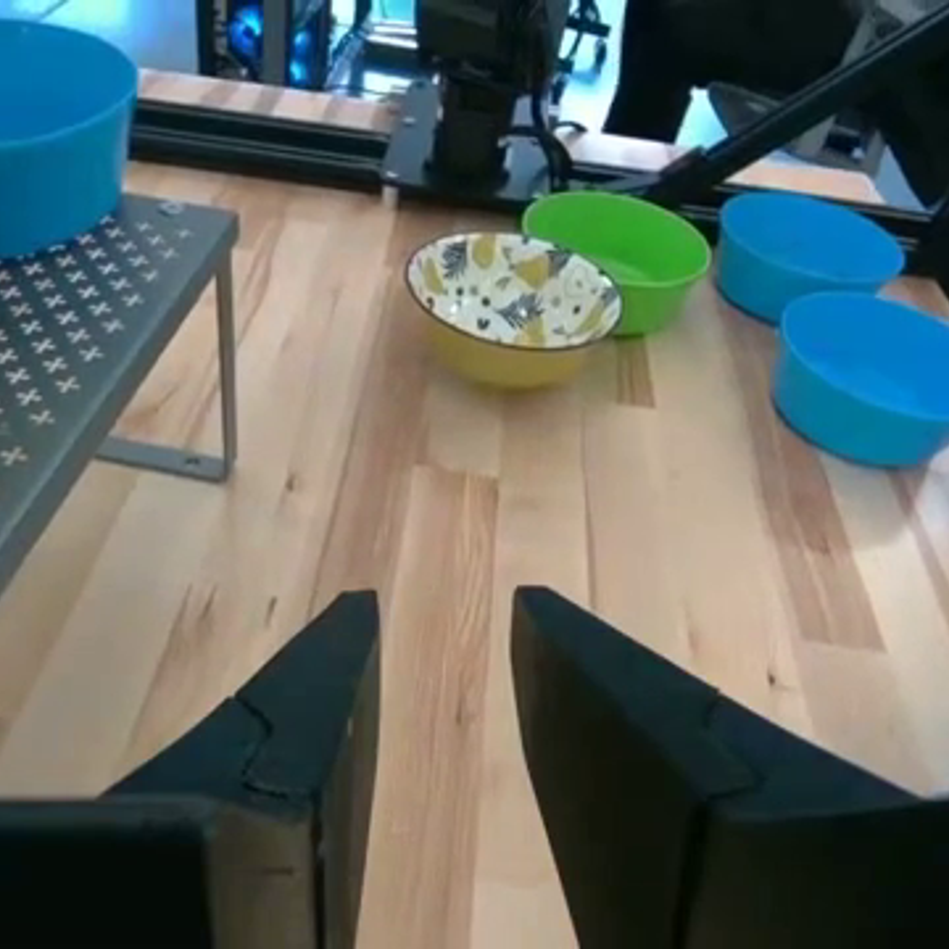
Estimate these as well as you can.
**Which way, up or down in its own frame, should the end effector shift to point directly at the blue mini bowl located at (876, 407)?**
down

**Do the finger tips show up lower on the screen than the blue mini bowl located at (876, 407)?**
yes

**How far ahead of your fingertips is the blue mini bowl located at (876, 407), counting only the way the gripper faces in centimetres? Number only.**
33.6

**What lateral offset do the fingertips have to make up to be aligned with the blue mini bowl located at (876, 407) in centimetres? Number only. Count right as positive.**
25.2

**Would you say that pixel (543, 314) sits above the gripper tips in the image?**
yes

